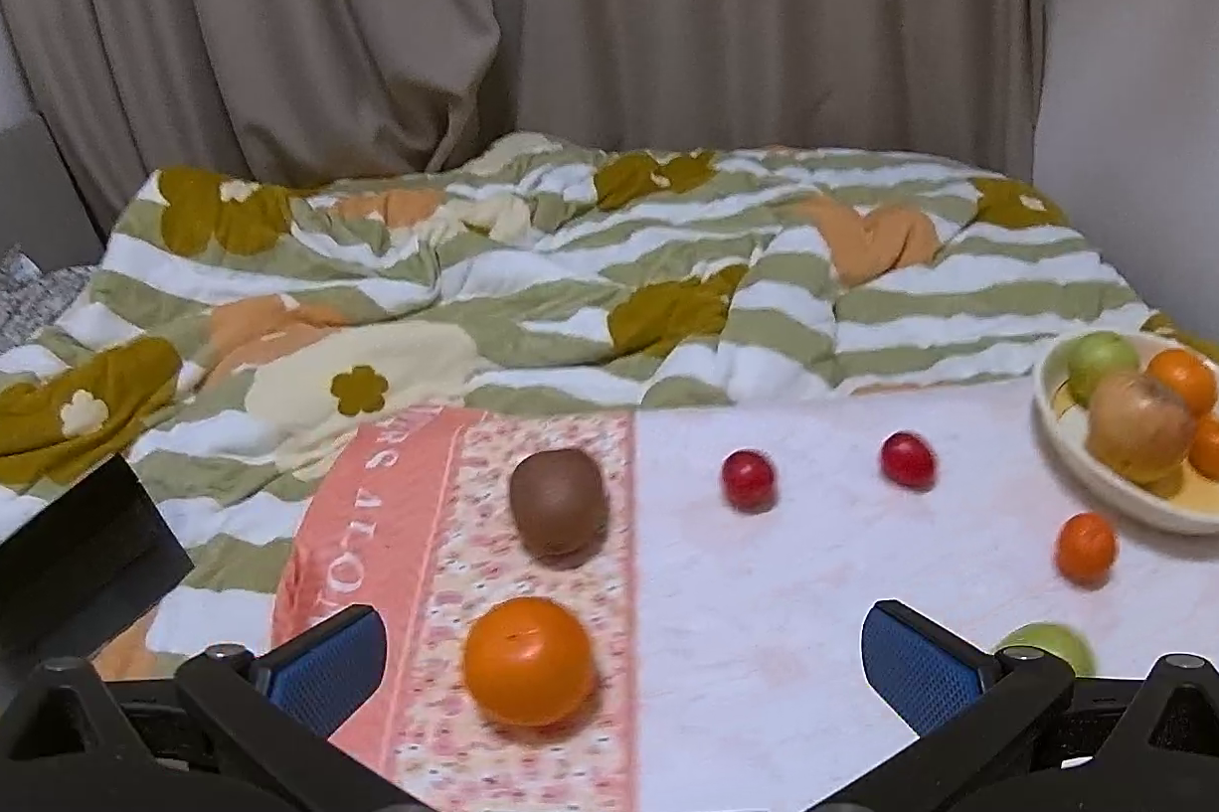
(1) How far back from the lens is the small green fruit near [1099, 353]? Give it in metres. No need to be exact.
Solution: 0.42 m
(2) check: width of the large orange near [529, 653] < 0.09 m? (Y/N)
Solution: Y
(3) From where this photo was taken, how far away is the large orange near [529, 653]? Give it in metres. No need to be exact.
Solution: 0.30 m
